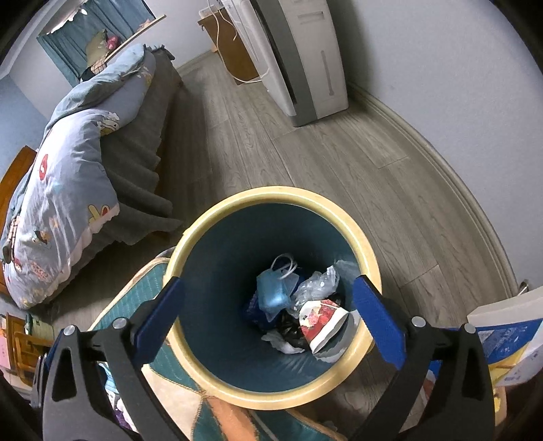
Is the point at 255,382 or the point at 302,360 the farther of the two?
the point at 302,360

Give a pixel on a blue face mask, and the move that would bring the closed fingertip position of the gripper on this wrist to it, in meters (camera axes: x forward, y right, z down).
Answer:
(273, 292), offset (0.231, 0.008, 0.089)

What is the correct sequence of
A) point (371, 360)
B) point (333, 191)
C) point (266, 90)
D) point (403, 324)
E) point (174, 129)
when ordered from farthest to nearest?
1. point (174, 129)
2. point (266, 90)
3. point (333, 191)
4. point (371, 360)
5. point (403, 324)

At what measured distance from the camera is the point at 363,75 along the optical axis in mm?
514

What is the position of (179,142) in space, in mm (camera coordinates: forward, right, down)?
(942, -459, -406)

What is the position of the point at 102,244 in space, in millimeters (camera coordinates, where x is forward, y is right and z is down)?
(517, -542, 70)

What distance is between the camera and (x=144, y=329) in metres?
0.063

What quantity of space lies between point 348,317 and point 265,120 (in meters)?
0.749

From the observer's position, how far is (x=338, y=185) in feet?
1.756

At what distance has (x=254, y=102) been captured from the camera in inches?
34.62

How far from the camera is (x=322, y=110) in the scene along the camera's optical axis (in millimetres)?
646

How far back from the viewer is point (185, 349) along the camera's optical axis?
0.203 metres

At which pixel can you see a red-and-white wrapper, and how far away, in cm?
(319, 321), 32.3 cm

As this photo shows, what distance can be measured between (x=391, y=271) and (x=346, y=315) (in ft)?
0.597

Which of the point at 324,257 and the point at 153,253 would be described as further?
the point at 153,253

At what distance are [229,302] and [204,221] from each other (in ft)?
0.556

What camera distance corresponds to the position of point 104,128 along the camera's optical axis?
0.355 m

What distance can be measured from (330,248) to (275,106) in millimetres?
743

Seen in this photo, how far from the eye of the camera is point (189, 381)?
20.4cm
